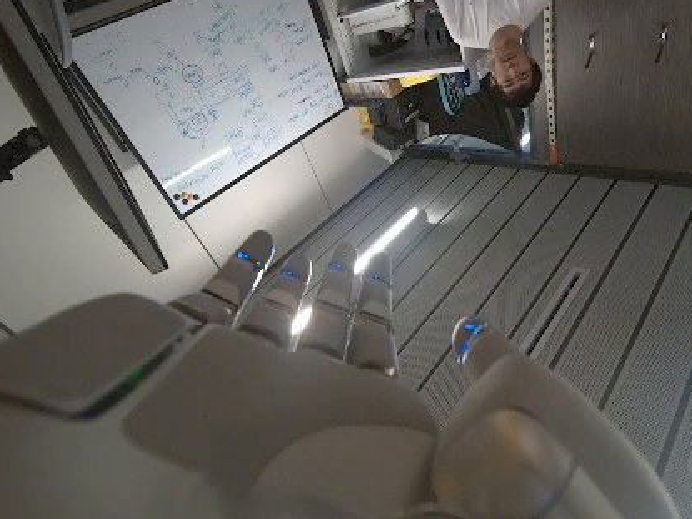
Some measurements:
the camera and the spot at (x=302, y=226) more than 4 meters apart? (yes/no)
No.

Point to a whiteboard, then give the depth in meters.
(x=205, y=75), 1.82 meters

